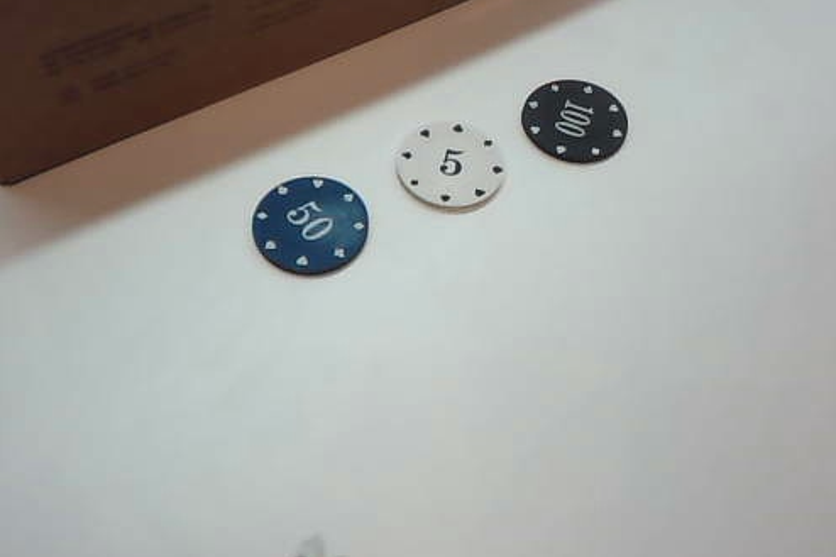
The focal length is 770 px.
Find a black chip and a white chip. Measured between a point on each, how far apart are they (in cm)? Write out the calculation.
Black chip: at (572, 119), depth ≈ 28.2 cm
White chip: at (449, 165), depth ≈ 26.8 cm
Difference across the image ≈ 5.0 cm
Depth difference = 28.2 − 26.8 = 1.4 cm
Straight-line distance = √(difference across the image² + depth difference²) = √(5.0² + 1.4²) = 5.2 cm
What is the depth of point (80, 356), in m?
0.228
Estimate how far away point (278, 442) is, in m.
0.216
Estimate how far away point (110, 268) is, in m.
0.244
